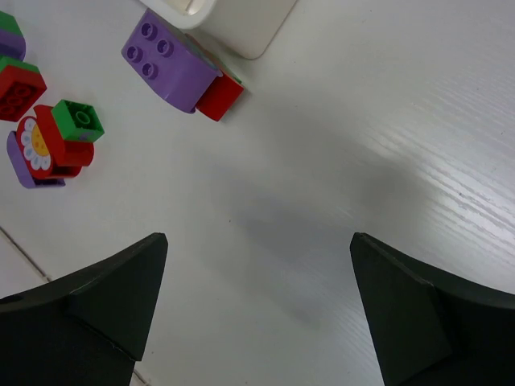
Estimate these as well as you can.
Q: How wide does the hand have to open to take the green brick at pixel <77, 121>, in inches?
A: about 1.5 inches
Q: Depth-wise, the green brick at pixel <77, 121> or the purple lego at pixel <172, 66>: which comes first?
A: the purple lego
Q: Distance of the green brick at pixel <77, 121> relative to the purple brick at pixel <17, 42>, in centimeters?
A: about 13.8 centimeters
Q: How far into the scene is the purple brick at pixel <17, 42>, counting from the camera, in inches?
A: about 13.0 inches
